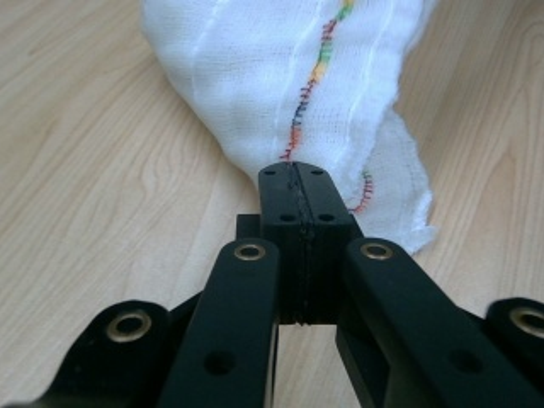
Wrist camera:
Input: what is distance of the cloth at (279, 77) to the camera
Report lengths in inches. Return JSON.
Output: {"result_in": 6.1}
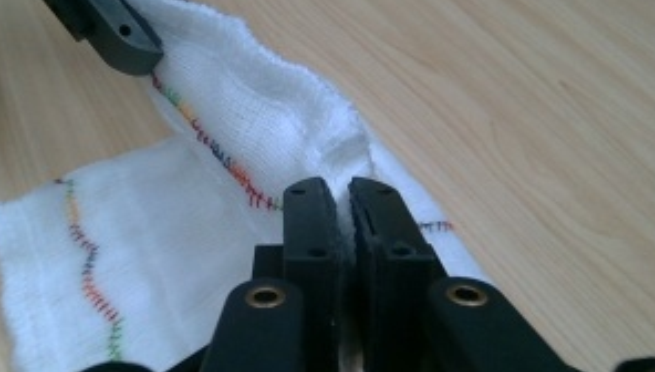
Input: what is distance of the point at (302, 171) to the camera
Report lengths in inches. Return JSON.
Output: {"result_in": 3.8}
